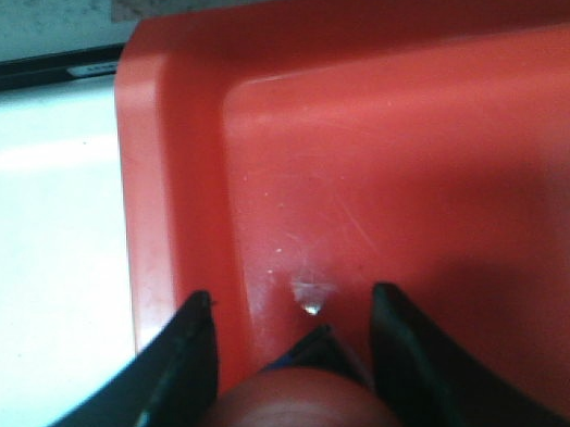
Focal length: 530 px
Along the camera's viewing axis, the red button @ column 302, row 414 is 0.09 metres out.
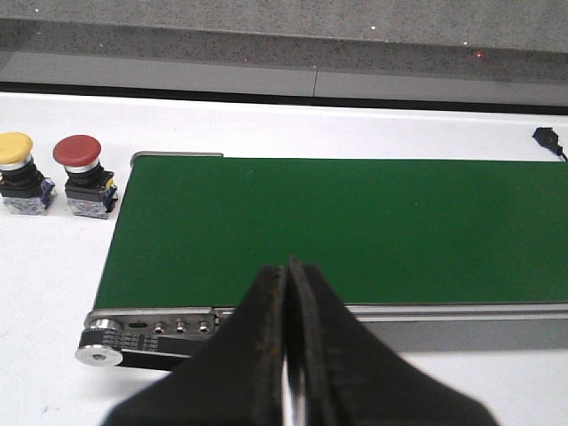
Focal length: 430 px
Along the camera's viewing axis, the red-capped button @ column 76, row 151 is 0.38 metres out.
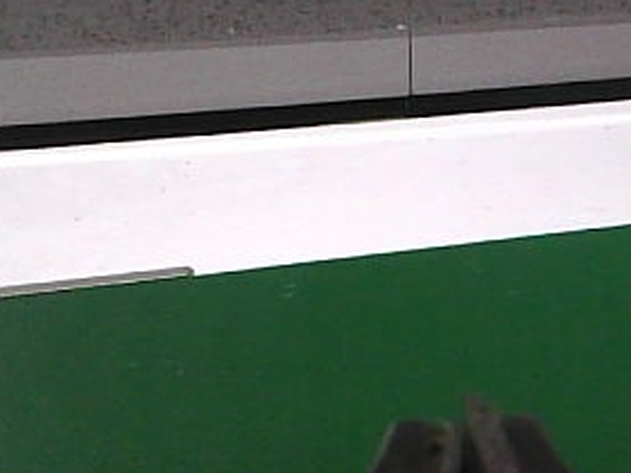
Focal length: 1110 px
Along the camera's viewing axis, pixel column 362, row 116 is 0.61 metres out.
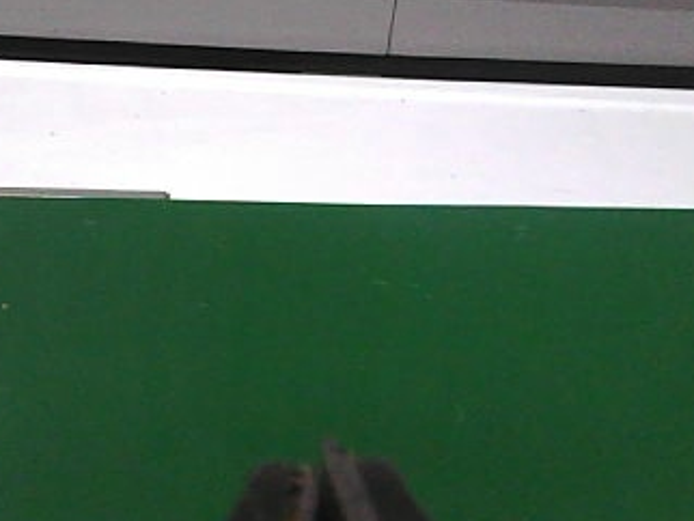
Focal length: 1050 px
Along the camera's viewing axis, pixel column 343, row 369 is 0.34 metres out.
